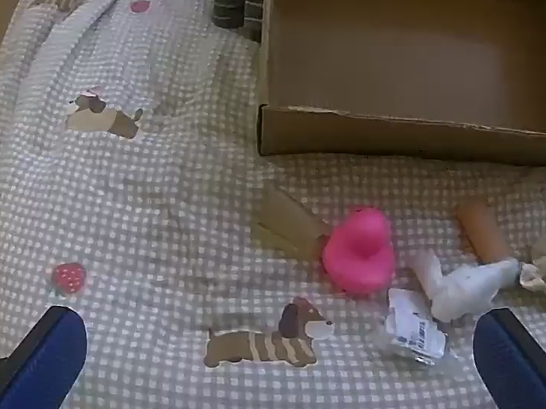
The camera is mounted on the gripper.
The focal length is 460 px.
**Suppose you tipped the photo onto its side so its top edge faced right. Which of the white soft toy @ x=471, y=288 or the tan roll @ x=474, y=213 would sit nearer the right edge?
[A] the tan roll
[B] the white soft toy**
A

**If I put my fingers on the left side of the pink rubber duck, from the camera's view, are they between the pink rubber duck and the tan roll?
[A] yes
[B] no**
B

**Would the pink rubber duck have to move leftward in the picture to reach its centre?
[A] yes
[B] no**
A

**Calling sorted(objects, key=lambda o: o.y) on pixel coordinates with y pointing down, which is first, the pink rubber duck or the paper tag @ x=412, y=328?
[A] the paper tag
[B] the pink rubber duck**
B

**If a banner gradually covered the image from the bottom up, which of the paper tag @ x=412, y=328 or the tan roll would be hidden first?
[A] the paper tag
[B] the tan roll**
A

